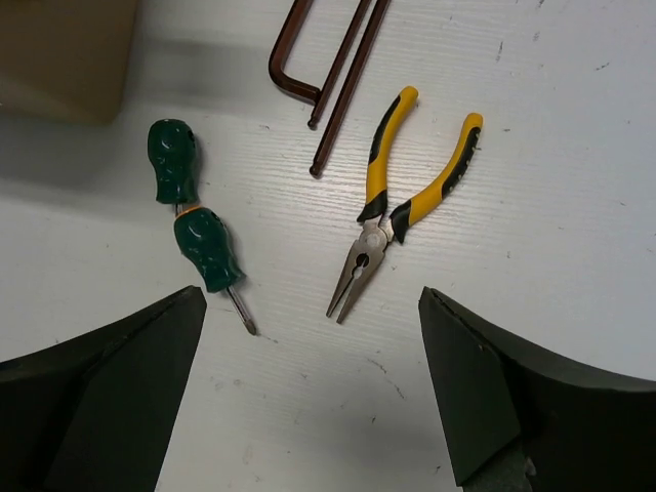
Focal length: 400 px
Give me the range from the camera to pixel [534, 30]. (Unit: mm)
around 268 mm

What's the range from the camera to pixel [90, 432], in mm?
around 80 mm

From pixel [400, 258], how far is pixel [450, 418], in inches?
around 6.5 in

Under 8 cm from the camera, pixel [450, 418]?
no

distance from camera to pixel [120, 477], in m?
around 0.092 m

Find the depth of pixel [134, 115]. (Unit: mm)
around 321 mm

